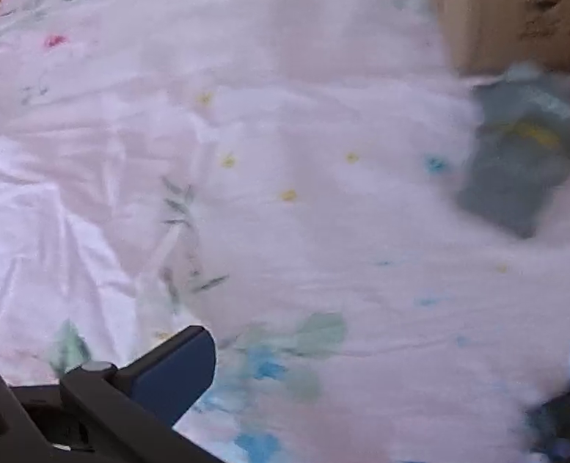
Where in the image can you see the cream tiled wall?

There isn't a cream tiled wall in this view.

At which pixel can you see a floral pink cloth, and how far away, in millimeters?

(225, 121), 258 mm

Need depth of the point at (475, 234) from the camera. Answer in a sentence.

The distance from the camera to the point at (475, 234) is 213 mm.

Tell me how far into the scene the point at (126, 314) sits, measured from the camera. Answer in a sentence.

The point at (126, 314) appears at a camera distance of 215 mm.

